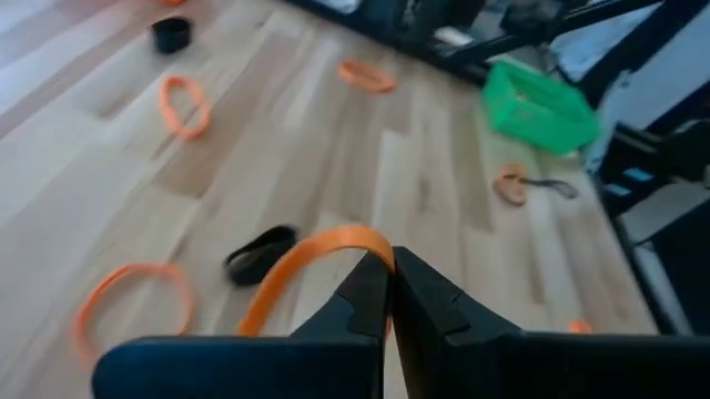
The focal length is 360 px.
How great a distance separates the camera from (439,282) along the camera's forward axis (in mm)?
80

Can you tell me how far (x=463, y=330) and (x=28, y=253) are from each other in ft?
0.83

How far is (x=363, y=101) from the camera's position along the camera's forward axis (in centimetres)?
42.5

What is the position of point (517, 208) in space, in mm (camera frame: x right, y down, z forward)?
(180, 7, 402)

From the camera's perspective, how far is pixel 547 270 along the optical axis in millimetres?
356

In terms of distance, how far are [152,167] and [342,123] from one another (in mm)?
190

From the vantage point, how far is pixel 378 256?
3.82 inches

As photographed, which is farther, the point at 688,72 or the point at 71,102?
the point at 688,72

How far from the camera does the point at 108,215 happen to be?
0.766 ft

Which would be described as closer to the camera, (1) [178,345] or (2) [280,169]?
(1) [178,345]

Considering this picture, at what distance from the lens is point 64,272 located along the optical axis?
0.671ft

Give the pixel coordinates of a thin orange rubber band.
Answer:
[305,261]

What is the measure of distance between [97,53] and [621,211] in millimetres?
850

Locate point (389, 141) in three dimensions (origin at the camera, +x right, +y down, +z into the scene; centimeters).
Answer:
(3.6, -6.7, 39.6)

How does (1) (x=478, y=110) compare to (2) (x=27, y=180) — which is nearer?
(2) (x=27, y=180)

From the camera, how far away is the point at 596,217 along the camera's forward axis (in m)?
0.45

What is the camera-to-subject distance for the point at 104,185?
0.806 feet

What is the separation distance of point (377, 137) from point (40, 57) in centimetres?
30.3
